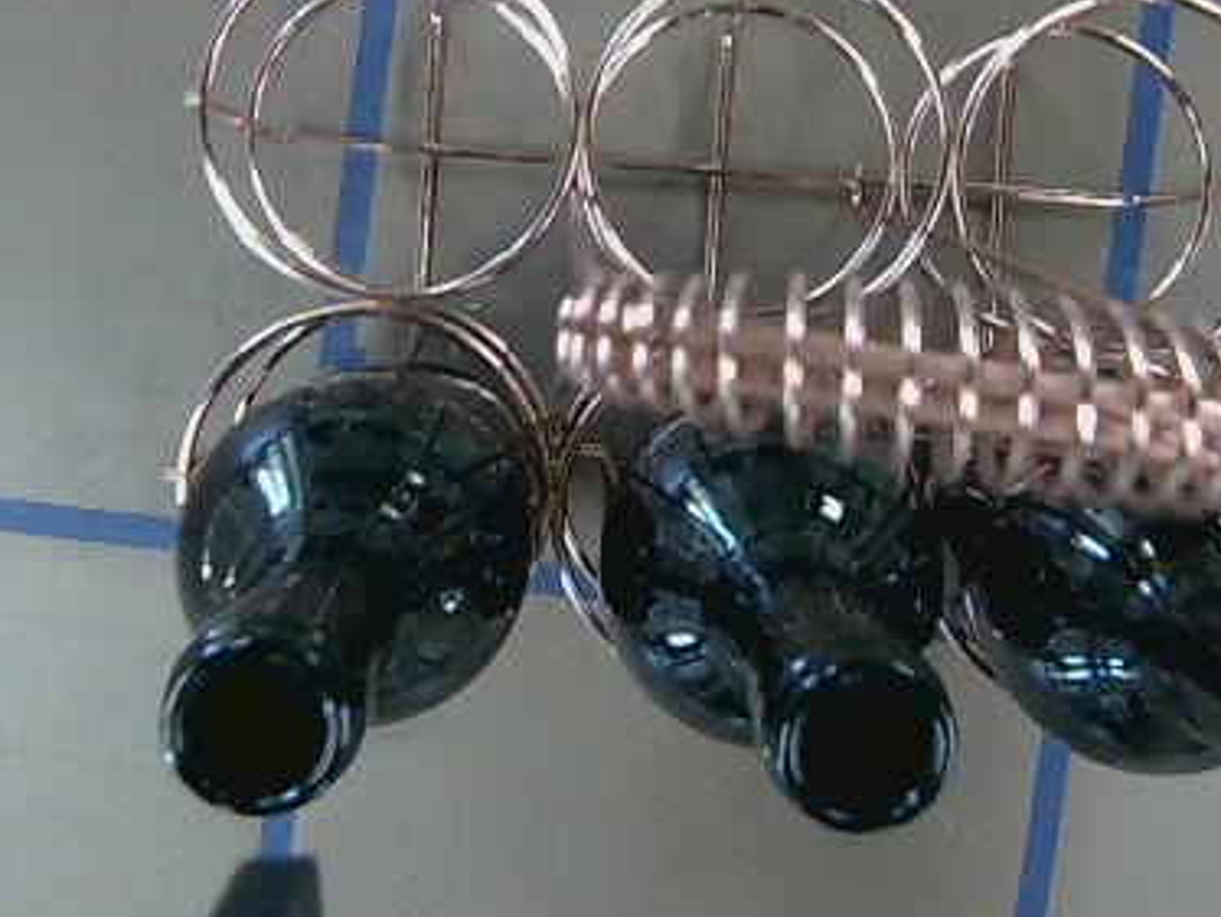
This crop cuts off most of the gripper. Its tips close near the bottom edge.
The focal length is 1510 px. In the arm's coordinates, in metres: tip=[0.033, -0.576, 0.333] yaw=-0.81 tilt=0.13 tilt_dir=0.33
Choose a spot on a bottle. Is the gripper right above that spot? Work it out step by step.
Bottle: at (360, 520)
Where the gripper would land: (692, 648)
Offset right in the image ~ -0.060 m
Offset up in the image ~ 0.028 m
Image right, in the arm's axes = (cos(yaw), sin(yaw)) = (cos(-0.81), sin(-0.81)) = (0.689, -0.724)
Image up, in the arm's axes = (-sin(yaw), cos(yaw)) = (0.724, 0.689)
Move = offset right * image right + offset up * image up = -0.060 * (0.689, -0.724) + 0.028 * (0.724, 0.689) = (-0.021, 0.063) m
Goal = tip + move = (0.033, -0.576) + (-0.021, 0.063) = (0.012, -0.513) m
Length of the move = sqrt((-0.021)**2 + 0.063**2) = 0.066 m
Lined up (within 0.02 m)? 0.066 >= 0.02, so no
